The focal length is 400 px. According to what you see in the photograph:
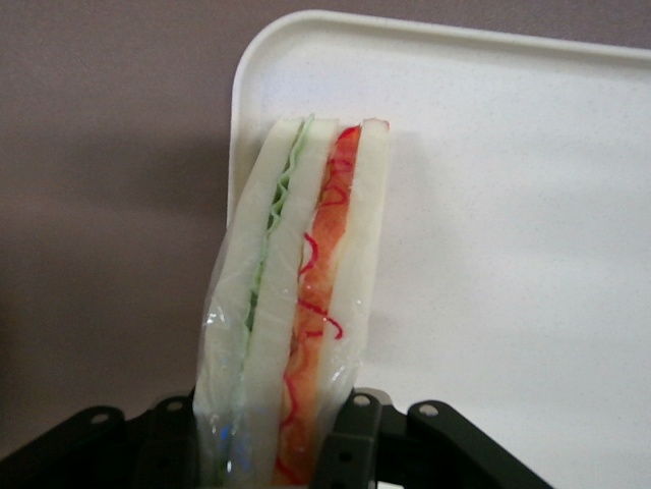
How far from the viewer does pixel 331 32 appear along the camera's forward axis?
168 mm

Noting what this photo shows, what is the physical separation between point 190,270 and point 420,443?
0.482 ft

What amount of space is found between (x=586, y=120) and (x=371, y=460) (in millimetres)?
168

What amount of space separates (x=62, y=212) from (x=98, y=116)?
2.14 inches

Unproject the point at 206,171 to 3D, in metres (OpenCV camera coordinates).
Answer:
(-0.059, -0.038, 0.191)

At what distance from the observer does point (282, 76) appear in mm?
173

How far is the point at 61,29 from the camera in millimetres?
177

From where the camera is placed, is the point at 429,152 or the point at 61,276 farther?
the point at 61,276

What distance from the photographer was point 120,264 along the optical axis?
20.9 cm

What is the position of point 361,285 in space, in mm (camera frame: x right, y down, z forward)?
(11, 12, 131)

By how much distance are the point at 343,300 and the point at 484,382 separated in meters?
0.127

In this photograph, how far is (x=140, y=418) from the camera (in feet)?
0.382

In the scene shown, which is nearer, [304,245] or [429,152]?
[304,245]

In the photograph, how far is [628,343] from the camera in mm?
199

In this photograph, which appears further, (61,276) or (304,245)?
(61,276)

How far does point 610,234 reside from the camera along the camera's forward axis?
0.184 metres

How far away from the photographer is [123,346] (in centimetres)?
22.4
